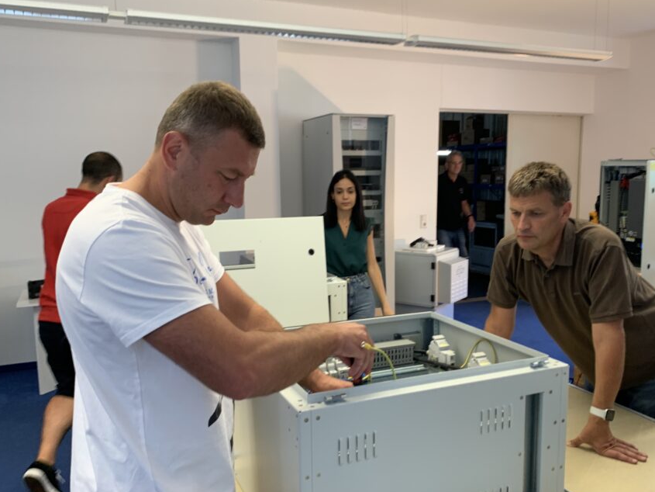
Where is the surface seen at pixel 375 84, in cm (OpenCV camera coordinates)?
(46, -152, 545)

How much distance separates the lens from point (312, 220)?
109 inches

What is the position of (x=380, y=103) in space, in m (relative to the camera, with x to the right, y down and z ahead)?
(0.50, -1.36, 5.49)

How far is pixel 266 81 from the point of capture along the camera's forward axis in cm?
475

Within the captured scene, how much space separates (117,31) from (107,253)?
13.7 feet

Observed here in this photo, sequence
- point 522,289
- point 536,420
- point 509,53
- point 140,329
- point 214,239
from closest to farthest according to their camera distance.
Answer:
point 140,329, point 536,420, point 522,289, point 214,239, point 509,53

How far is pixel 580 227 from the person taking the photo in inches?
64.2

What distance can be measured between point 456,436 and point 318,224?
1808 millimetres

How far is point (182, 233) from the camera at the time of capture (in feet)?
3.46

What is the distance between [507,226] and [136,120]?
14.1 feet

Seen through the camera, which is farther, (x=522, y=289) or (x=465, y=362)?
(x=522, y=289)

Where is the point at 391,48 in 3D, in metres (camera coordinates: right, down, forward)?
(0.59, -1.82, 5.31)

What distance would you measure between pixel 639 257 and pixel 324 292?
1964mm

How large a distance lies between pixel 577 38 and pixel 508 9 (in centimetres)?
151

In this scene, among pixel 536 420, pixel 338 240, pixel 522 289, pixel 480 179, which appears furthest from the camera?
pixel 480 179

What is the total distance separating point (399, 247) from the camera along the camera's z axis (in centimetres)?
557

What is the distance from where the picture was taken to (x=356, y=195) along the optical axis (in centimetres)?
356

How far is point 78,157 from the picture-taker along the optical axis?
4.52 m

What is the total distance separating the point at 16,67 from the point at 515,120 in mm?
4893

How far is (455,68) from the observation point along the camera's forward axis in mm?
5801

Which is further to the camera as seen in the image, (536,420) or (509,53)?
(509,53)

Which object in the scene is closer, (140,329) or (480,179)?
(140,329)

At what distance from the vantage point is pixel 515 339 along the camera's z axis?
4975mm
